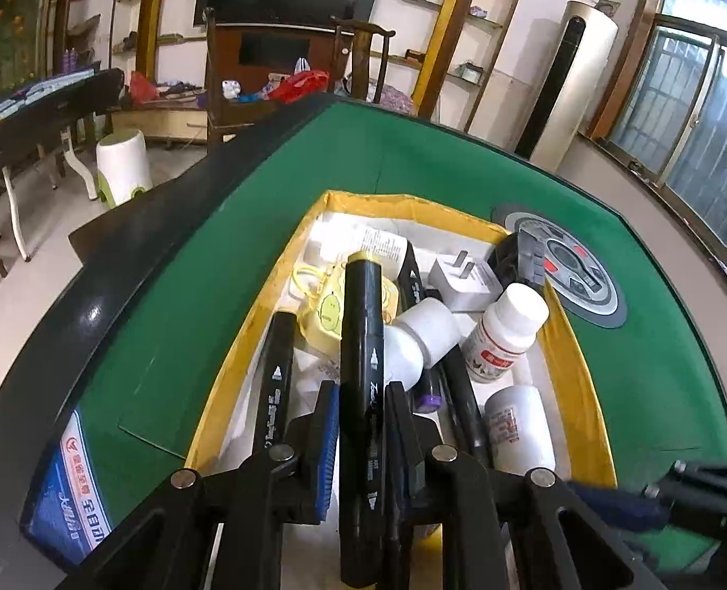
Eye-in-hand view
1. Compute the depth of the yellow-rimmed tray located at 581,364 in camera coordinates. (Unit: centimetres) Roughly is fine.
about 16cm
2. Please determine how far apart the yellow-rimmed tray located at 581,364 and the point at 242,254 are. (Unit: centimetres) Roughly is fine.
about 24cm
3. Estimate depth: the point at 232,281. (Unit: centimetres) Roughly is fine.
about 21cm
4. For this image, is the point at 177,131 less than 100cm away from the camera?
no
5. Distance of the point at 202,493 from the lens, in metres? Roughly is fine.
about 0.06m
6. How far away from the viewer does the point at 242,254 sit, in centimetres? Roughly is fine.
about 23cm
